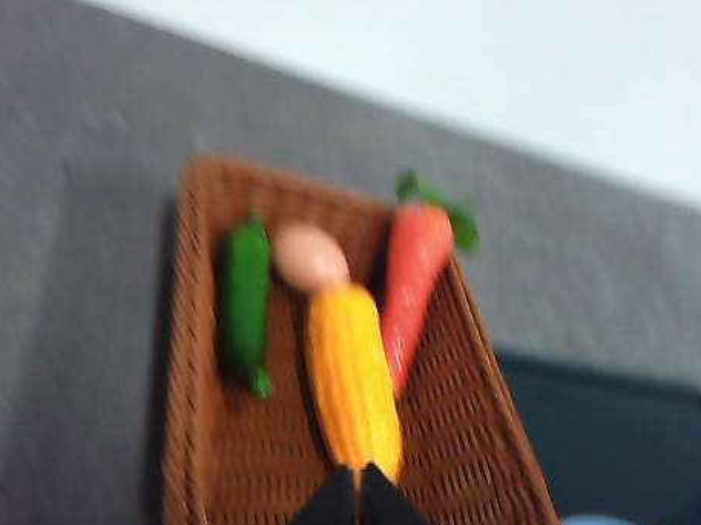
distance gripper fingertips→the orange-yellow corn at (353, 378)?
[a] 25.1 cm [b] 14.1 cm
a
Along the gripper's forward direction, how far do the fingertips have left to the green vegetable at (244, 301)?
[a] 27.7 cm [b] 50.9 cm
a
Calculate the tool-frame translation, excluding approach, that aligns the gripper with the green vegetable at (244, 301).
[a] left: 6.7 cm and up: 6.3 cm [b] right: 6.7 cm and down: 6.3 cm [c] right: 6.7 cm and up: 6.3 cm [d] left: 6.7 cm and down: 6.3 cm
d
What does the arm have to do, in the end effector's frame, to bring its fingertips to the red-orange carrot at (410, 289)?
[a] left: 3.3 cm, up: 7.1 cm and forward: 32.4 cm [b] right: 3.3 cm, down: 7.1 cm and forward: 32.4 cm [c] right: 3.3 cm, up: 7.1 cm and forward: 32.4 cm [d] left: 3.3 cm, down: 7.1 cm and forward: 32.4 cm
b
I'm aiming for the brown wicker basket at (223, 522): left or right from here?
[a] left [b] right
a
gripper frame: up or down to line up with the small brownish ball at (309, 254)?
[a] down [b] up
a
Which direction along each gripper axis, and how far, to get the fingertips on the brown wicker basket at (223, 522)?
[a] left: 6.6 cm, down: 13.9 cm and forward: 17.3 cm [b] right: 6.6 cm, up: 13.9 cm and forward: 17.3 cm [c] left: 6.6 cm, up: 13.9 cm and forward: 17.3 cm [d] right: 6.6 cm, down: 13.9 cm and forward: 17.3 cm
a
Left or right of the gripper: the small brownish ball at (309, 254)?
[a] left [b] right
a
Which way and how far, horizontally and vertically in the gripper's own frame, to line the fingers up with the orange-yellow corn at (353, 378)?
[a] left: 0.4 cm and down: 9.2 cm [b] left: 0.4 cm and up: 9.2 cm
a
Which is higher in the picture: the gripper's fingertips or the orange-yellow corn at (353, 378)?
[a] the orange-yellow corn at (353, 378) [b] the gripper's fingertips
a
